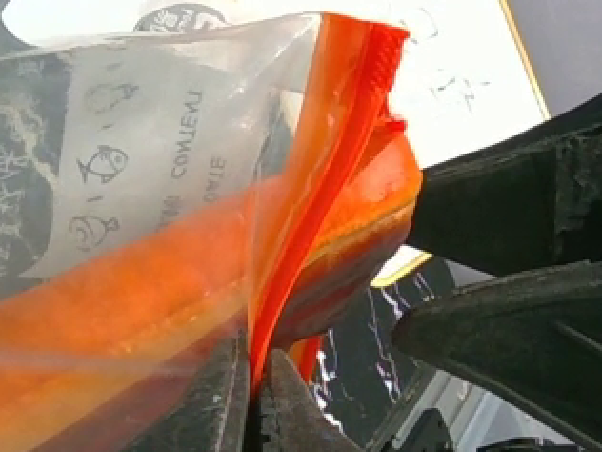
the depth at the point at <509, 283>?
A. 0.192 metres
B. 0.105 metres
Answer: A
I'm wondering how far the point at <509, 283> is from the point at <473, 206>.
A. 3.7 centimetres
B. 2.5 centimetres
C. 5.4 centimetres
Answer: C
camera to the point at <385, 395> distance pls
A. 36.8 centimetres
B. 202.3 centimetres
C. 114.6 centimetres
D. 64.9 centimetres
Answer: D
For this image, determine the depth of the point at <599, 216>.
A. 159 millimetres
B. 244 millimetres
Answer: B
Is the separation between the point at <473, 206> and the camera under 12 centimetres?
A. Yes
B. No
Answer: B
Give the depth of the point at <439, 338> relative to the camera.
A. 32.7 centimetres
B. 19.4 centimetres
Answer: B
